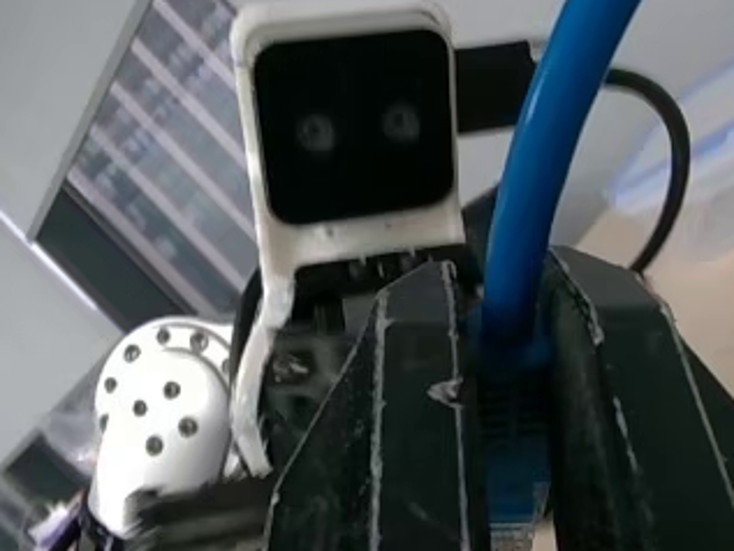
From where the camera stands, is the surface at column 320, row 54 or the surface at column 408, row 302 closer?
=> surface at column 408, row 302
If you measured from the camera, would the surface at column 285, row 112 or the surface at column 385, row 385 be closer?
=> surface at column 385, row 385
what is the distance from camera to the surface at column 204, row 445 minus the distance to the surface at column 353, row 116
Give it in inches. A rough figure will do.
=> 3
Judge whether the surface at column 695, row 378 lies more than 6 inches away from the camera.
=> Nope
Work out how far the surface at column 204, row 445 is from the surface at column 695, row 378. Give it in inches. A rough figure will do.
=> 8
